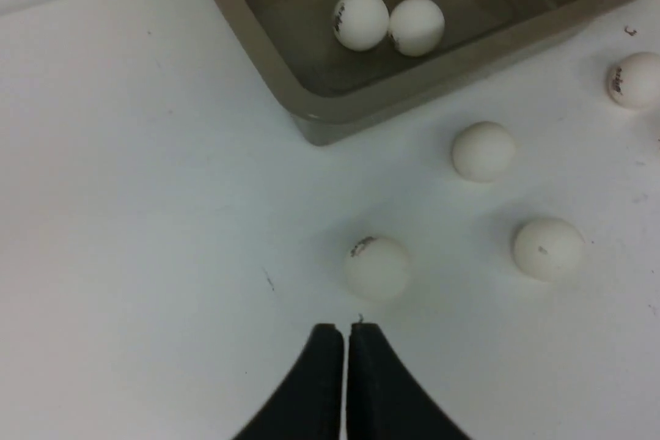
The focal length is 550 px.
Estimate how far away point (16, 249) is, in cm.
31.9
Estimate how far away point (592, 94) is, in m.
0.423
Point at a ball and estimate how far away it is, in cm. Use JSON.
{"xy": [548, 242], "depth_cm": 32.6}
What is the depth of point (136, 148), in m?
0.356
